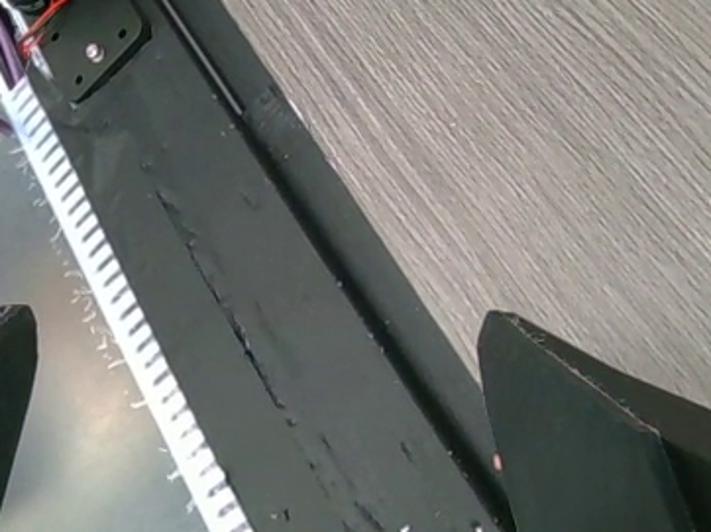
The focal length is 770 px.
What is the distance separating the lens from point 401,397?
350 mm

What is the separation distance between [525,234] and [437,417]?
89mm

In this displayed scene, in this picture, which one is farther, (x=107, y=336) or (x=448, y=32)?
(x=107, y=336)

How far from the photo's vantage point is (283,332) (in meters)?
0.38

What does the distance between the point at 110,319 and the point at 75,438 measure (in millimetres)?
71

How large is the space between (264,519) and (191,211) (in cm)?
16.2

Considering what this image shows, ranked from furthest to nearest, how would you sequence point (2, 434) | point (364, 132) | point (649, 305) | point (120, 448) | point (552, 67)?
point (120, 448)
point (364, 132)
point (552, 67)
point (649, 305)
point (2, 434)

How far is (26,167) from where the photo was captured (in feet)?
1.53

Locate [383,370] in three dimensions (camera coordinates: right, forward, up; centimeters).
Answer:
(1.2, 35.5, -4.7)

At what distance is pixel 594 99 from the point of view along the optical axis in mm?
331

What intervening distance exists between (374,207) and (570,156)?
0.295 feet

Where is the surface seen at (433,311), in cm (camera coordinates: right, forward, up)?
(3.4, 35.0, -2.0)

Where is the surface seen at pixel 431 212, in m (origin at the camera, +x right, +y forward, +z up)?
(0.033, 0.355, 0.024)

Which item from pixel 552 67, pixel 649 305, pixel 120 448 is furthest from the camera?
pixel 120 448

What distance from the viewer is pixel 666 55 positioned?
1.052 feet

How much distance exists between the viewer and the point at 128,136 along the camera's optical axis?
0.43m

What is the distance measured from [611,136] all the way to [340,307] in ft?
0.46

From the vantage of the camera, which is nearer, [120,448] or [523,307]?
[523,307]

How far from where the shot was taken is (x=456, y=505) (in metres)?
0.34

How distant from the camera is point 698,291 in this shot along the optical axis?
1.009ft

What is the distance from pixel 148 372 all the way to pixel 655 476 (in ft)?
1.16

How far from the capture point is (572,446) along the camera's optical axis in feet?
0.36

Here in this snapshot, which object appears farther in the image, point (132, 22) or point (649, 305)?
point (132, 22)
